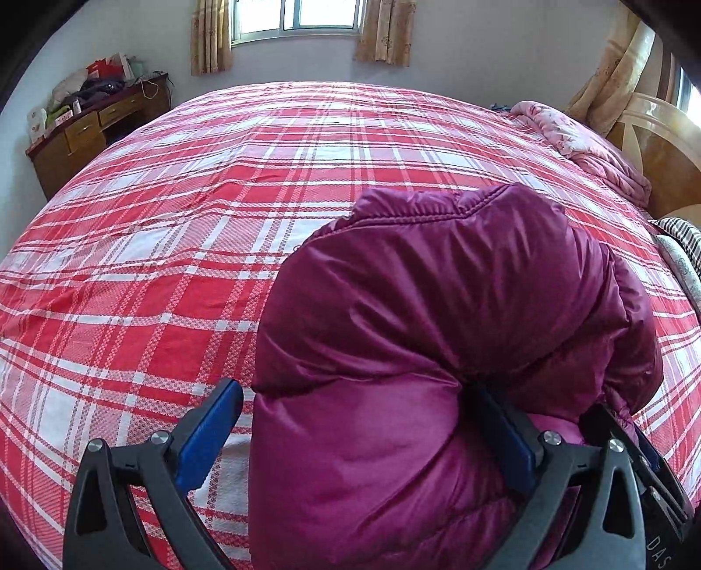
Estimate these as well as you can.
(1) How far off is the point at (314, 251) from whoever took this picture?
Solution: The estimated depth of the point at (314, 251) from the camera is 8.6 centimeters.
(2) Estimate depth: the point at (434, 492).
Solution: The range from the camera to the point at (434, 492) is 6.5 centimeters.
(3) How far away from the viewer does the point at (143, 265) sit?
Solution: The point at (143, 265) is at a depth of 17.0 centimeters.
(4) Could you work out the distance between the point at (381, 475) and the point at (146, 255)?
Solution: The point at (381, 475) and the point at (146, 255) sit about 23.1 centimeters from each other.
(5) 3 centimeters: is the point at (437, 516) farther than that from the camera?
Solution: yep
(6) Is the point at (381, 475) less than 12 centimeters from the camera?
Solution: yep
